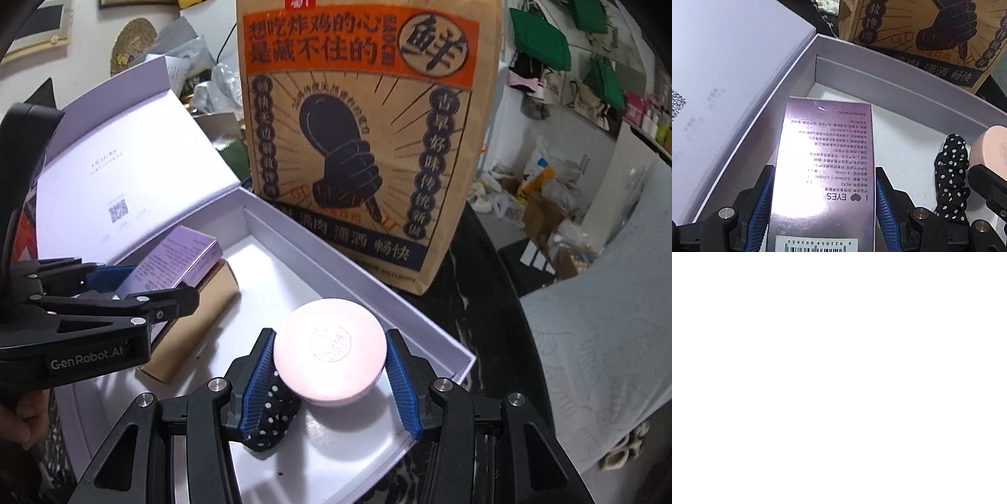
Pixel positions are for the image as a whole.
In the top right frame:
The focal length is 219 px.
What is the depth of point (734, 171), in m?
0.11
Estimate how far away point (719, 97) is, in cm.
11.0
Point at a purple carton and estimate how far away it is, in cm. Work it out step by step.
Pixel: (822, 176)
Edge pixels: (773, 183), (875, 191)
Apparent size = sqrt((875 - 773)^2 + (191 - 183)^2) = 102 px
Actual size ≈ 5.0 cm
Distance from the camera = focal length * actual size / apparent size = 219 * 5.0 / 102 = 10.7 cm
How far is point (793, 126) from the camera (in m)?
0.12
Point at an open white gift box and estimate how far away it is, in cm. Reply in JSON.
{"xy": [926, 101], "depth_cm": 16.5}
